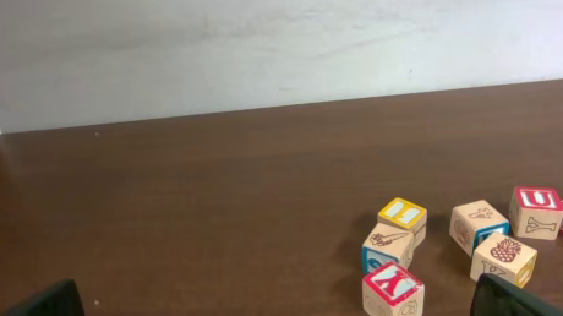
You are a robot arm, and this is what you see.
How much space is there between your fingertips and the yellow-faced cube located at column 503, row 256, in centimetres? 24.1
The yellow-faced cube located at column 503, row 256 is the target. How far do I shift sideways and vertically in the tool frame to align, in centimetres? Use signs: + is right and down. 15.6, 11.1
